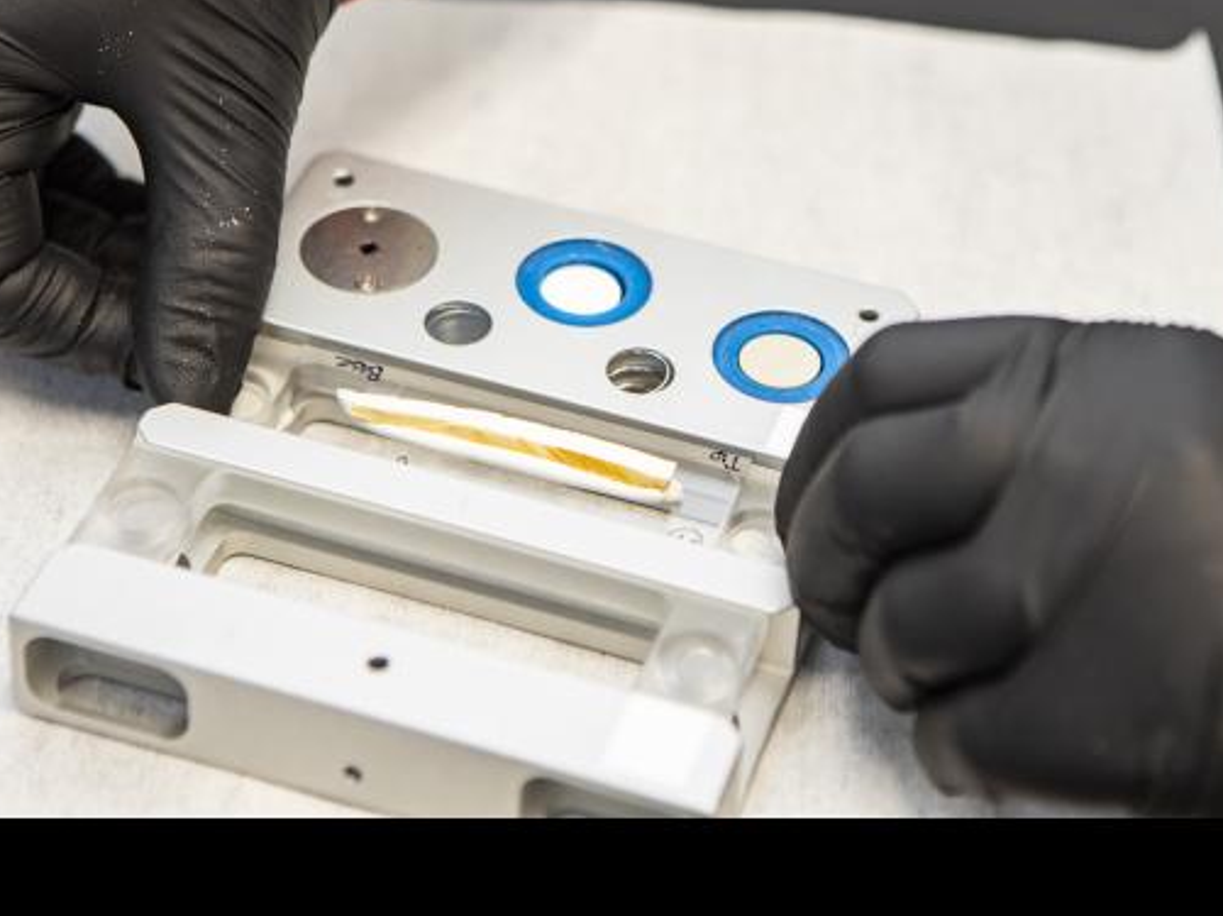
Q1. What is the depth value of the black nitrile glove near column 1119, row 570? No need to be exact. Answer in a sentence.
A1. I'd say 51 cm.

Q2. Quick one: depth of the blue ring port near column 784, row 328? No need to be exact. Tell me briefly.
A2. Close to 60 cm.

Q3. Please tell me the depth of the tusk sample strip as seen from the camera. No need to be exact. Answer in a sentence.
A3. I'd estimate 58 cm.

